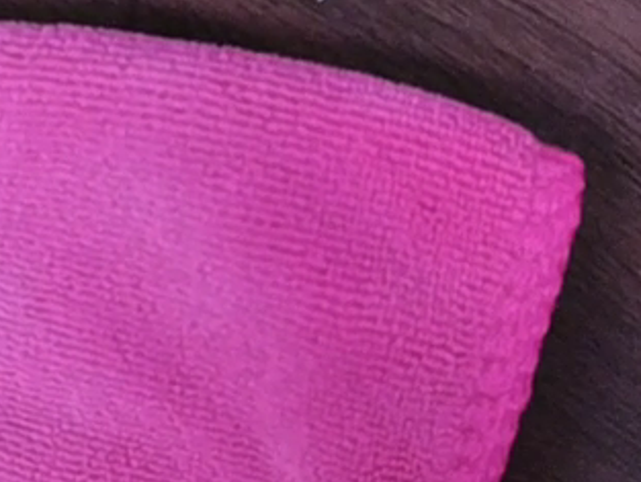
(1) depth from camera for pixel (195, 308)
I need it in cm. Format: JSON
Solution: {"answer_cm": 8.0}
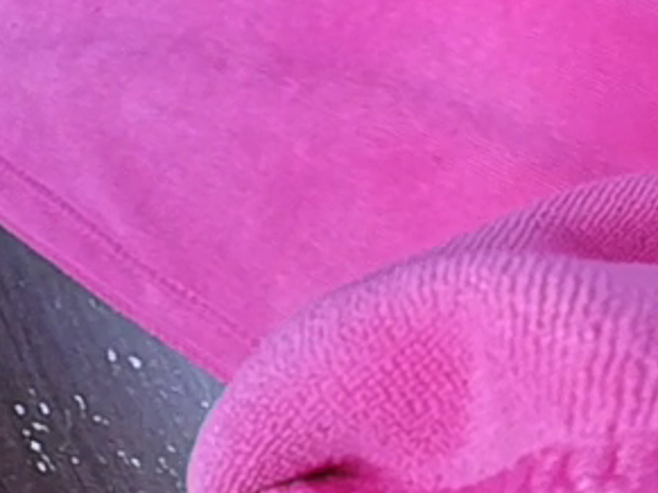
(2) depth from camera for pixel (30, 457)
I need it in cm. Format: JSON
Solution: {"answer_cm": 27.0}
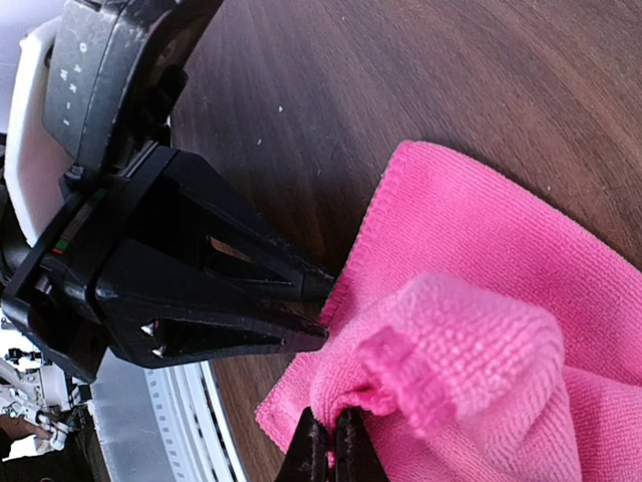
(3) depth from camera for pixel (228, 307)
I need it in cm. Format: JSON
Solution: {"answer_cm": 10.0}
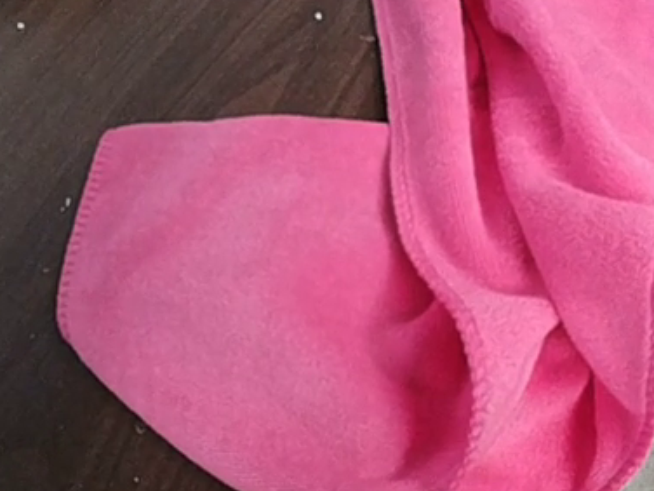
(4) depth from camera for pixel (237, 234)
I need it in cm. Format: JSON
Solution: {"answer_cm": 20.8}
